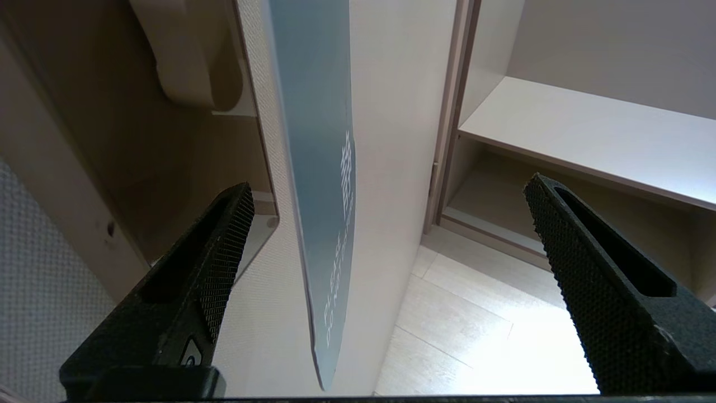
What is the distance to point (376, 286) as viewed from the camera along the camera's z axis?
62.7 centimetres

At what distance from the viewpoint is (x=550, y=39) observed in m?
1.230

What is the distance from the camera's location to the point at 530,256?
1196 mm

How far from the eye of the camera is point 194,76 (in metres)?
0.102

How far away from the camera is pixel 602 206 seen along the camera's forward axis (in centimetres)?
125.8

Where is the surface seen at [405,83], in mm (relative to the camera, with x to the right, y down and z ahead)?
(66, -173, 503)

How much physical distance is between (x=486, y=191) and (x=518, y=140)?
35.7cm

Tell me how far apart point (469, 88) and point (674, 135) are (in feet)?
2.143

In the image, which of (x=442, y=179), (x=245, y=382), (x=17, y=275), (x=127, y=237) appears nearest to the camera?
(x=17, y=275)

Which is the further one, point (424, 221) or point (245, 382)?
point (424, 221)

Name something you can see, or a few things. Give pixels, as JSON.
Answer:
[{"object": "sign", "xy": [321, 184]}]

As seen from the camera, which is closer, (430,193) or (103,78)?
(103,78)

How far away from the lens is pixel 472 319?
1062 millimetres

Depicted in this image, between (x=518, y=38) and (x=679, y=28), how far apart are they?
43.9 cm

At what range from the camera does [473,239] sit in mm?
1279

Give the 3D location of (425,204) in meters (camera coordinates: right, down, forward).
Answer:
(0.216, -0.015, 1.166)

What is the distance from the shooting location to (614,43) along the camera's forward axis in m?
1.148

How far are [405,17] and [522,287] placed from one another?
971 mm
